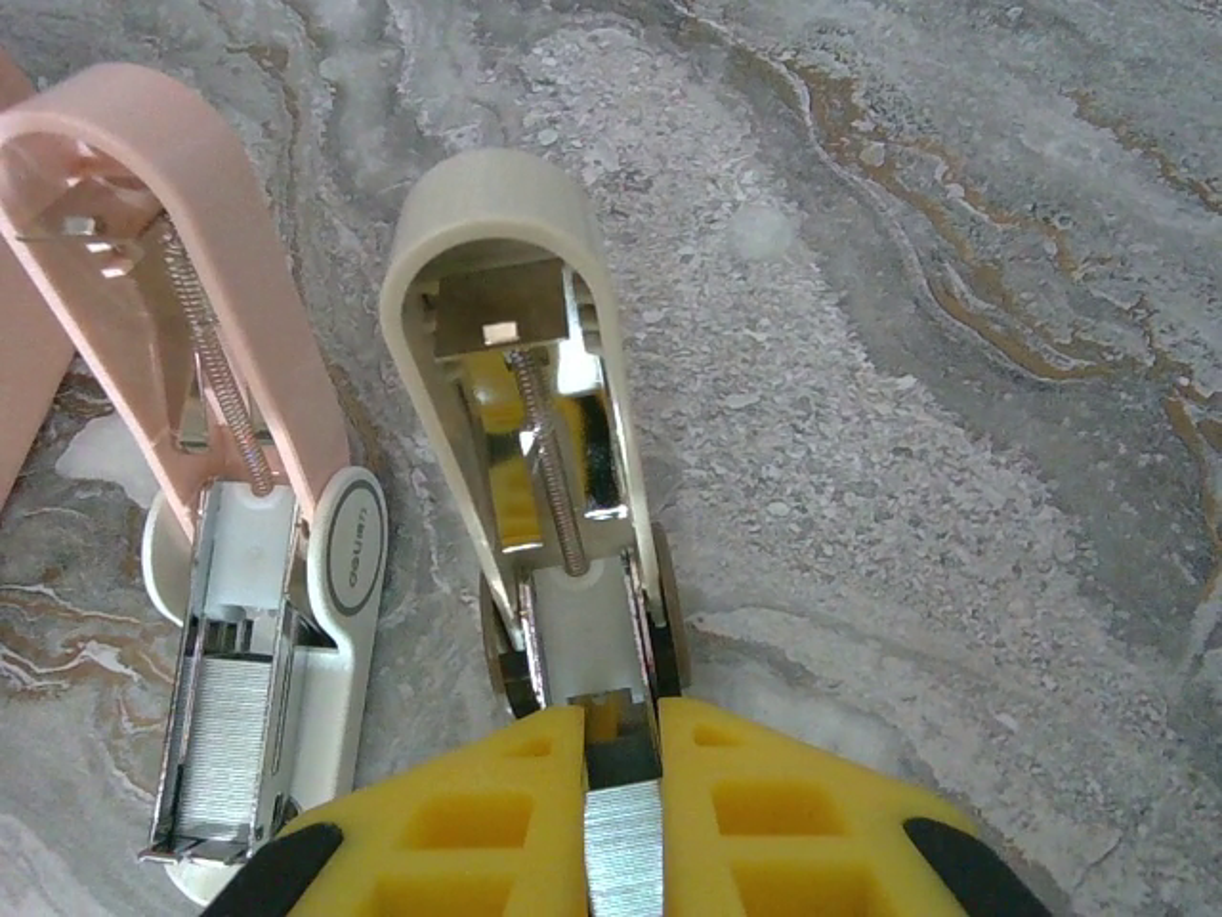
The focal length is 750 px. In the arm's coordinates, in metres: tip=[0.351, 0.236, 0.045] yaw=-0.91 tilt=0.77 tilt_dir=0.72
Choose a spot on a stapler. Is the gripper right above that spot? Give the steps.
Stapler: pixel (138, 228)
Spot straight below the gripper: (623, 740)
Offset right in the image ≈ -0.046 m
Offset up in the image ≈ 0.053 m
Image right, in the arm's axes = (cos(yaw), sin(yaw)) = (cos(-0.91), sin(-0.91)) = (0.614, -0.790)
Image up, in the arm's axes = (-sin(yaw), cos(yaw)) = (0.790, 0.614)
Move = offset right * image right + offset up * image up = -0.046 * (0.614, -0.790) + 0.053 * (0.790, 0.614) = (0.014, 0.069) m
Target = tip + move = (0.351, 0.236) + (0.014, 0.069) = (0.365, 0.305) m
Length of the move = sqrt(0.014^2 + 0.069^2) = 0.070 m
Lined up (within 0.02 m)? 0.070 >= 0.02, so no
